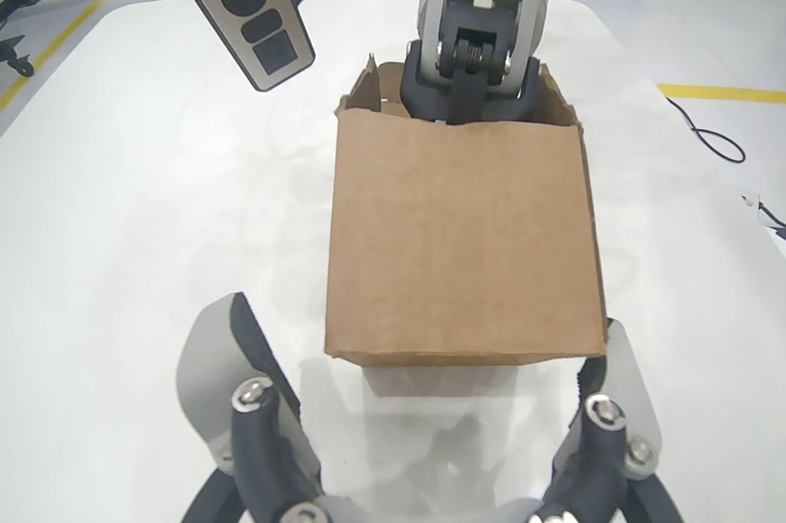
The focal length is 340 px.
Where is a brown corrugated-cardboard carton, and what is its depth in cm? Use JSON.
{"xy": [466, 254], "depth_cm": 9.9}
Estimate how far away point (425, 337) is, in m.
0.09
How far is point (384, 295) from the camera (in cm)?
9.5
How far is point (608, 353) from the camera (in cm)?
10.1
